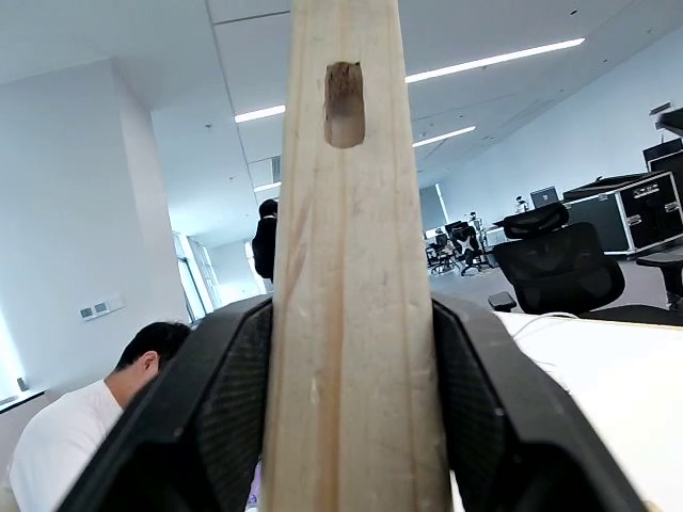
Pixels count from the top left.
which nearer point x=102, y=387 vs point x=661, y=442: point x=661, y=442
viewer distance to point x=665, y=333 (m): 0.649
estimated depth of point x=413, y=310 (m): 0.078
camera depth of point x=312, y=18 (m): 0.110
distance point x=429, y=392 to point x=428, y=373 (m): 0.004
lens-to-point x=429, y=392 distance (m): 0.071
